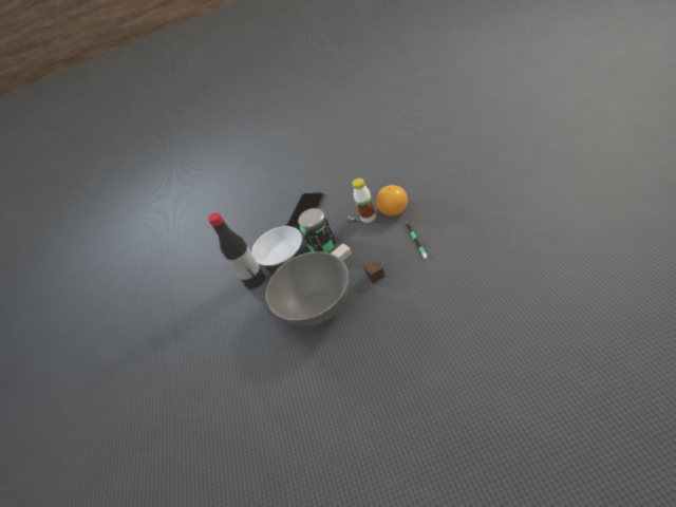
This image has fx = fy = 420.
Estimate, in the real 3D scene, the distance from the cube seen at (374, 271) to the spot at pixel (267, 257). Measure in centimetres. About 33 cm
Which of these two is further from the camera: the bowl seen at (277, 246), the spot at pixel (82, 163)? The spot at pixel (82, 163)
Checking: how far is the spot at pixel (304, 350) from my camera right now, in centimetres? About 92 cm
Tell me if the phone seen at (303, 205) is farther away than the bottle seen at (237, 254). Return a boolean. True
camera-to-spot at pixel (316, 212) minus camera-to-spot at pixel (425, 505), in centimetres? About 40 cm
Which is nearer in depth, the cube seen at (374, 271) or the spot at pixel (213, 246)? The cube seen at (374, 271)
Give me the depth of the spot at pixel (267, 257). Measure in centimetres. About 116 cm
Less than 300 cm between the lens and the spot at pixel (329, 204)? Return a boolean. True
